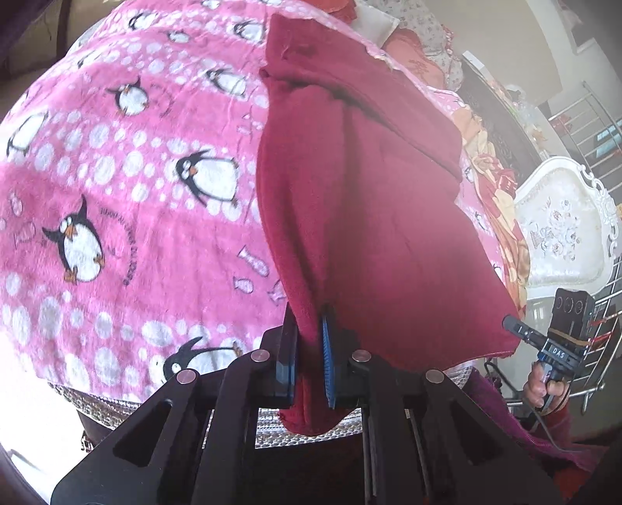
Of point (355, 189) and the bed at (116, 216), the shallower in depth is the bed at (116, 216).
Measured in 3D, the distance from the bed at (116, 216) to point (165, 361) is ten centimetres.
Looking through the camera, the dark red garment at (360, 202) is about twenty-one centimetres away.
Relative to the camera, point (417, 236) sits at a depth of twenty-three centimetres.
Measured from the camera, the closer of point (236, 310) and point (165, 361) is point (165, 361).
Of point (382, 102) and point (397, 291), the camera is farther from point (382, 102).
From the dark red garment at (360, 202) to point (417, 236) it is eight centimetres.
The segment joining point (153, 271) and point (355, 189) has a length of eighteen centimetres.
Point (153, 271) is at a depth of thirteen centimetres.
